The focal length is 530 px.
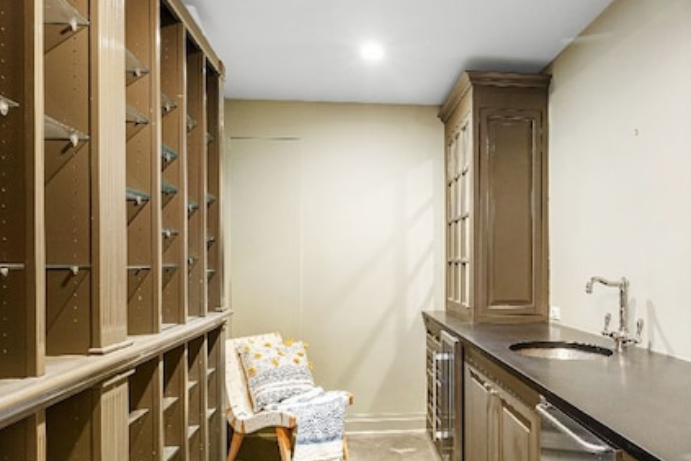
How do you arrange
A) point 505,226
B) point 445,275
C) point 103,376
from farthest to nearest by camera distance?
point 445,275 > point 505,226 > point 103,376

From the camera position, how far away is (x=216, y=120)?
3043 mm

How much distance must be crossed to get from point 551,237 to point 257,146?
7.79ft

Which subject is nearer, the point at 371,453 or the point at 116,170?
the point at 116,170

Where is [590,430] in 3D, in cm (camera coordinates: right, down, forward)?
(63, 51, 128)

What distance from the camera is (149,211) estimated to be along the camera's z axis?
2.04 meters

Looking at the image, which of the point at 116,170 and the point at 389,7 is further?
the point at 389,7

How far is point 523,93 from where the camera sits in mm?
3452

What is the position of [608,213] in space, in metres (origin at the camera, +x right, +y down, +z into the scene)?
(1.35, -0.09, 2.60)

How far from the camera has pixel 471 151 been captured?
3432mm

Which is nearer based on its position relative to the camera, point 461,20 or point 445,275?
point 461,20

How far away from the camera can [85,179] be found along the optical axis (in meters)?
1.60

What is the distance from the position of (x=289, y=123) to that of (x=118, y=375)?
3.05 metres

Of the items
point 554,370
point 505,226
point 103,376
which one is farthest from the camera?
point 505,226

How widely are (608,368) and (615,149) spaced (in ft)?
3.97

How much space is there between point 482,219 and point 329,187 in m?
1.42

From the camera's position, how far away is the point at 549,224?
341cm

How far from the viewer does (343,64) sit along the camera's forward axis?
3545 millimetres

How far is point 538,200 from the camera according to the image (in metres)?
3.45

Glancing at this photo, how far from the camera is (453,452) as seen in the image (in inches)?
116

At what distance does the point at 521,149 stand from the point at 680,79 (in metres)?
1.44

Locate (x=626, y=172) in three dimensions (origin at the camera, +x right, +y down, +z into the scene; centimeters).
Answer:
(134, -28, 242)

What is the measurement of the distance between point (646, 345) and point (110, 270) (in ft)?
7.06
